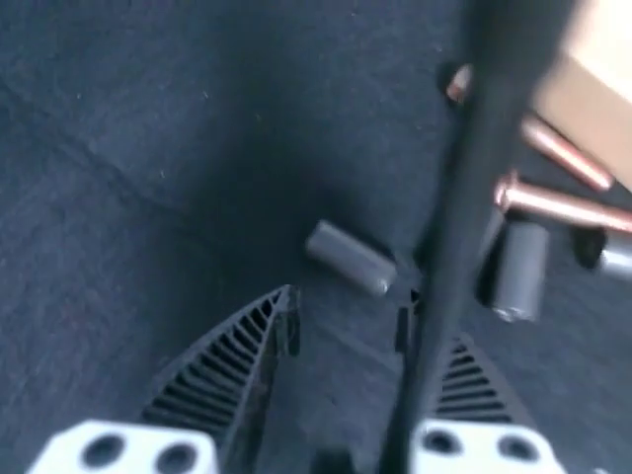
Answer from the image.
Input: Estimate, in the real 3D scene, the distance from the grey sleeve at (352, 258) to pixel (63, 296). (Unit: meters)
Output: Approx. 0.142 m
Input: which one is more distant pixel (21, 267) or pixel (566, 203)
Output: Pixel (21, 267)
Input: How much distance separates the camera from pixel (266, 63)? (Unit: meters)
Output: Approx. 0.248 m
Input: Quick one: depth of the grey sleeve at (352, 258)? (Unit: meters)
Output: Approx. 0.198 m
